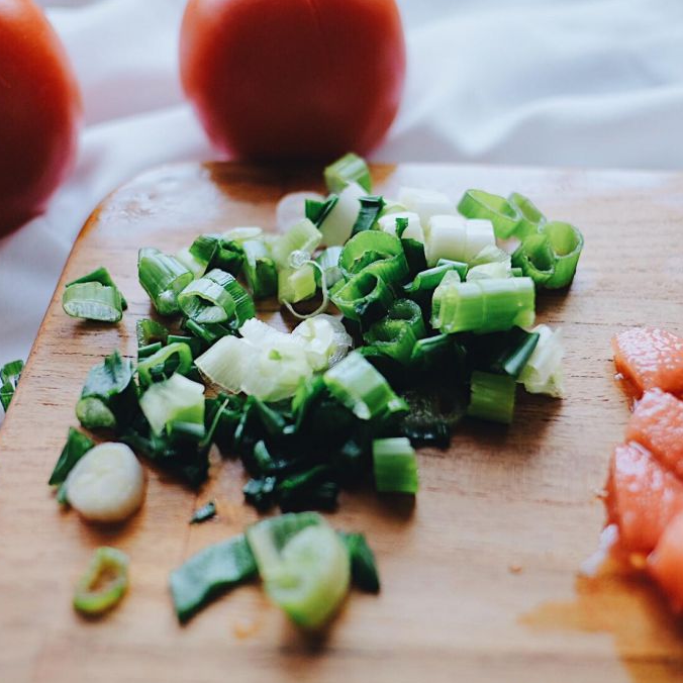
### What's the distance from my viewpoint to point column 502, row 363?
33.2 centimetres

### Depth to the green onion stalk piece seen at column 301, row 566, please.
29.1 centimetres

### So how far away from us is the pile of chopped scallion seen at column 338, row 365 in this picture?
32.6 centimetres

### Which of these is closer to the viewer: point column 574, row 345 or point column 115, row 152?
point column 574, row 345

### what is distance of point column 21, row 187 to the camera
38.9 centimetres

